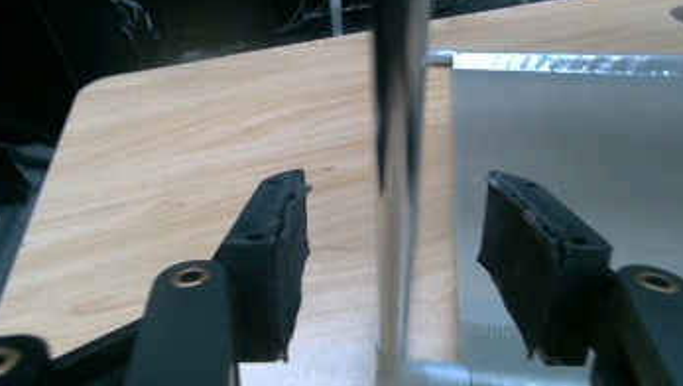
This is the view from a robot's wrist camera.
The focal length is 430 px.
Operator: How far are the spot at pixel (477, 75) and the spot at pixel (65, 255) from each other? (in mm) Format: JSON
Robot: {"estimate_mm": 302}
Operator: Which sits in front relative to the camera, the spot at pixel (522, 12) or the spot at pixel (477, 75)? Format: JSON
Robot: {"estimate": "spot at pixel (477, 75)"}
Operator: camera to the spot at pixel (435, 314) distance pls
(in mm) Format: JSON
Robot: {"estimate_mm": 193}
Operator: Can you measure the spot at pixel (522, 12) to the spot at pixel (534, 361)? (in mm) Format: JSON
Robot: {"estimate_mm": 354}
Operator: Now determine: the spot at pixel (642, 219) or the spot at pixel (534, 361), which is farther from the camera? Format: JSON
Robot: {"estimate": "spot at pixel (642, 219)"}
